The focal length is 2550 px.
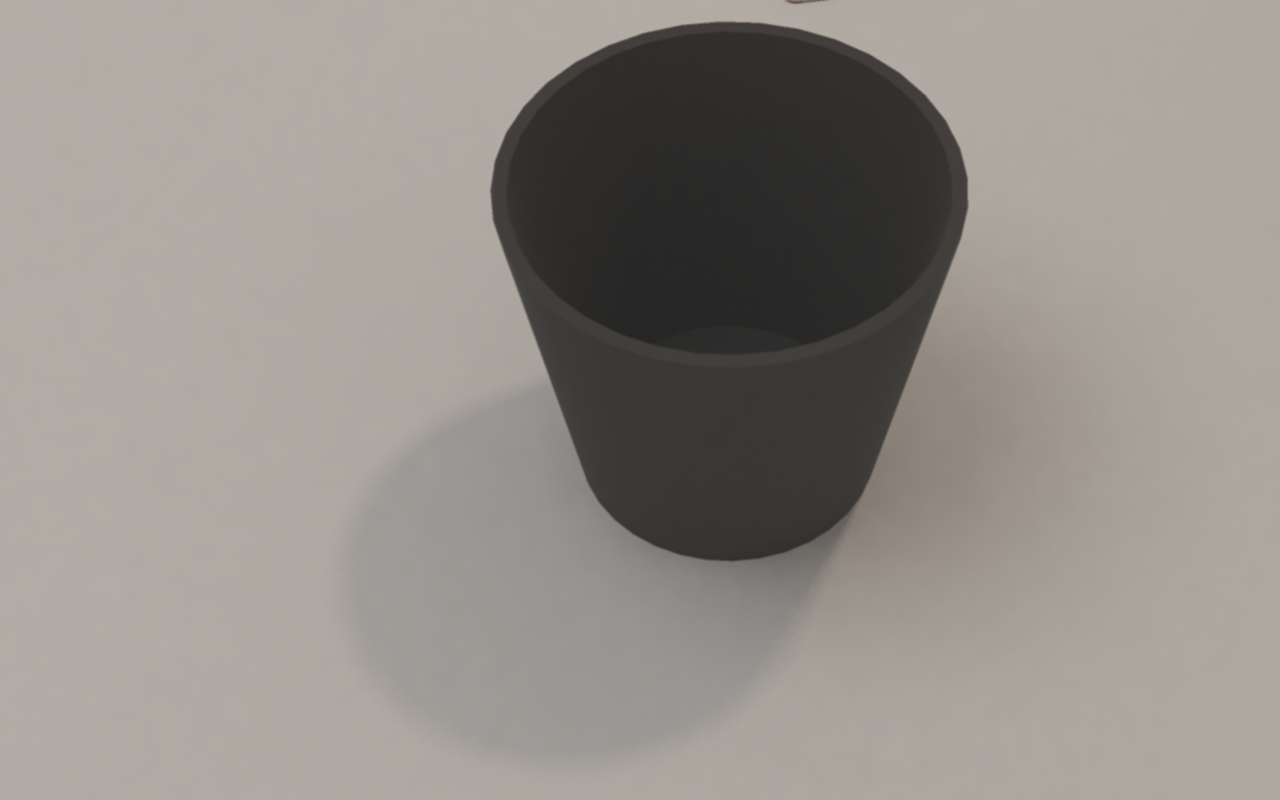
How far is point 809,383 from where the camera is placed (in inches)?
18.24

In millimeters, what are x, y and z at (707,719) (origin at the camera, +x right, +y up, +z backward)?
(13, -63, -499)

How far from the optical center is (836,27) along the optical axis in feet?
2.043

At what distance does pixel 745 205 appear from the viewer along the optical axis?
536mm

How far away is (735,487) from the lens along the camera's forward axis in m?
0.494

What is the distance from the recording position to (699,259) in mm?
545

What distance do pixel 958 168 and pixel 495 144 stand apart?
15.1 centimetres

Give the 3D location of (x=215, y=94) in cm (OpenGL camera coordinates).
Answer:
(-10.2, 7.3, -61.3)

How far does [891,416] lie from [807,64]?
0.237 feet

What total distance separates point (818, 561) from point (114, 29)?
0.233 meters

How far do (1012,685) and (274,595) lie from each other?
0.492ft

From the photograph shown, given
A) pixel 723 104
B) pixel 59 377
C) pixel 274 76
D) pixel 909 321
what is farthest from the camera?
pixel 274 76

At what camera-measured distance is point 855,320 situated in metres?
0.537

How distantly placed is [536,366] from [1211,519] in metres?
0.147

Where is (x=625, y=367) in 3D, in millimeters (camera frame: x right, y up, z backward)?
(-3, 6, -463)

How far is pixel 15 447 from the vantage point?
1.791ft

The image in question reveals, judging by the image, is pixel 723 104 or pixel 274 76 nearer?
pixel 723 104

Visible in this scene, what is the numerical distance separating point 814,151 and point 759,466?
0.241 ft

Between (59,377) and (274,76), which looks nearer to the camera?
(59,377)

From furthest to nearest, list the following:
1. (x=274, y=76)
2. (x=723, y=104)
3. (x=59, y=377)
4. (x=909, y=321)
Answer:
(x=274, y=76)
(x=59, y=377)
(x=723, y=104)
(x=909, y=321)

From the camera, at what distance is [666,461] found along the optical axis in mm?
489

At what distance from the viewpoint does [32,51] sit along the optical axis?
62.4 cm

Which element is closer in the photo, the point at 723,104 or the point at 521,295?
the point at 521,295
